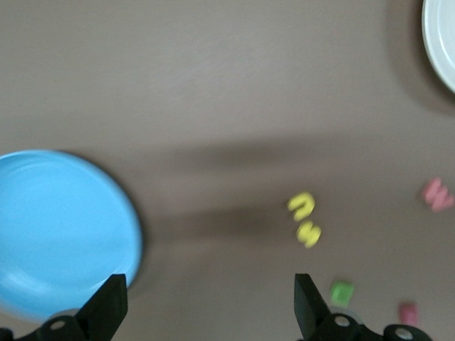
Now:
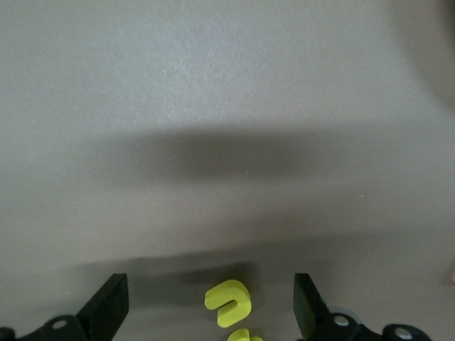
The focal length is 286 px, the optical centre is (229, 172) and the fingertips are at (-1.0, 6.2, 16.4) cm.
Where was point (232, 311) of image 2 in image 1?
[304, 209]
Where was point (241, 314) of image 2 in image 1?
[308, 212]
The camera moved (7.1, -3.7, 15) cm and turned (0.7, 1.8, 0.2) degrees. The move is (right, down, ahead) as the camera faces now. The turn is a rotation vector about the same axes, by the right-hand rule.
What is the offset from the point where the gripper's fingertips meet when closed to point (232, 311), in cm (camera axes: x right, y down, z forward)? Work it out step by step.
Match in image 1: (304, 209)
Lens distortion: small
Corrected for the turn = (304, 209) rotated by (-0.7, -1.8, -0.2) degrees = (295, 212)
Parallax in y = 212 − 311 = -99 px
Pixels from centre = 212 − 172 = 40 px
Depth = (focal length × move down − pixels from centre × move ahead) / parallax = (286 × (-3.7) − 40 × 15) / (-99) = (-1058.2 − 600) / (-99) = -1658.2 / (-99) = 16.7 cm
Right of the camera = (x − centre x) × depth / focal length = (232 − 229) × 16.7 / 286 = 0.2 cm
Down from the camera = (y − centre y) × depth / focal length = (311 − 172) × 16.7 / 286 = 8.1 cm
Offset = (right, down, depth) − fingertips = (0.2, 8.1, 16.7) − (-1.0, 6.2, 16.4) = (1.2, 1.9, 0.3) cm
Between the fingers? no
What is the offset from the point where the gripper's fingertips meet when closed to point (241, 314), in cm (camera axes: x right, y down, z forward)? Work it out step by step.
Match in image 1: (308, 212)
Lens distortion: small
Corrected for the turn = (308, 212) rotated by (-0.7, -1.8, -0.2) degrees = (299, 215)
Parallax in y = 215 − 314 = -99 px
Pixels from centre = 215 − 172 = 43 px
Depth = (focal length × move down − pixels from centre × move ahead) / parallax = (286 × (-3.7) − 43 × 15) / (-99) = (-1058.2 − 645) / (-99) = -1703.2 / (-99) = 17.2 cm
Right of the camera ≈ 0.7 cm
Down from the camera ≈ 8.7 cm
Offset = (right, down, depth) − fingertips = (0.7, 8.7, 17.2) − (-1.0, 6.2, 16.4) = (1.7, 2.5, 0.8) cm
Between the fingers? no
